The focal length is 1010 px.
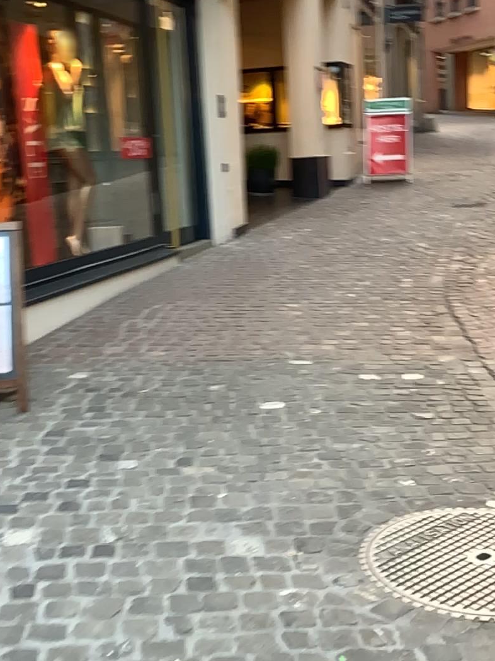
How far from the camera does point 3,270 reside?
4501mm

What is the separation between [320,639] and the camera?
8.55ft

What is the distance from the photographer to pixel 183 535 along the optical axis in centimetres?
321

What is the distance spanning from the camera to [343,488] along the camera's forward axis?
356 centimetres

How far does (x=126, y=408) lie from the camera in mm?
4468

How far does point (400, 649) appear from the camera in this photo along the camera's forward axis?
2.55 m

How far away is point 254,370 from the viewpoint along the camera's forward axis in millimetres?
4962

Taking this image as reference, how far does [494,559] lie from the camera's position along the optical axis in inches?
118

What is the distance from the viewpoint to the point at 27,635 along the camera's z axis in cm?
265
